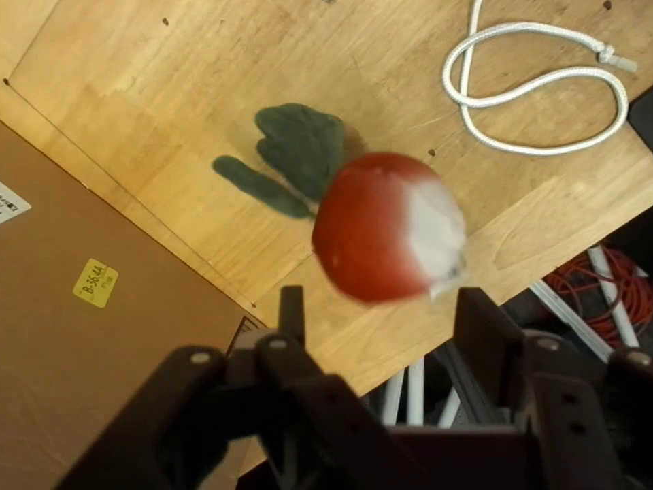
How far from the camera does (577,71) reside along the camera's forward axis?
0.38m

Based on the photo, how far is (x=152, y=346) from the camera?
0.36m

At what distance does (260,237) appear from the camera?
0.47 meters

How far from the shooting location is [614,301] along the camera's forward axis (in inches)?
48.82

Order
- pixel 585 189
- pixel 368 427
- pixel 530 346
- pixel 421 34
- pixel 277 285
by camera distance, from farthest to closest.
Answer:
pixel 277 285 → pixel 585 189 → pixel 421 34 → pixel 530 346 → pixel 368 427

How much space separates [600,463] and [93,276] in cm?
36.3

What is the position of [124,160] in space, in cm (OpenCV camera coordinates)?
(-18.9, -7.9, 45.3)

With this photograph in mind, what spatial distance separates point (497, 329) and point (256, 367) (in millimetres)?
66

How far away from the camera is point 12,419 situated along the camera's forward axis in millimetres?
250

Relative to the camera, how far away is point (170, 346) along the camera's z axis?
374mm

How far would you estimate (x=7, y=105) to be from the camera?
0.44m

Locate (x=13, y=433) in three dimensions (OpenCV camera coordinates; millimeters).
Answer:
(-161, 97, 245)

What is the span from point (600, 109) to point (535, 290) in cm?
91.4

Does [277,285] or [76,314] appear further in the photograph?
[277,285]

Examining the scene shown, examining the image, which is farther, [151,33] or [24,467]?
[151,33]

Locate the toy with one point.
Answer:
[368,235]

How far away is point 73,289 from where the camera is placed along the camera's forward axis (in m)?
0.34

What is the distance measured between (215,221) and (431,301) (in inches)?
8.41
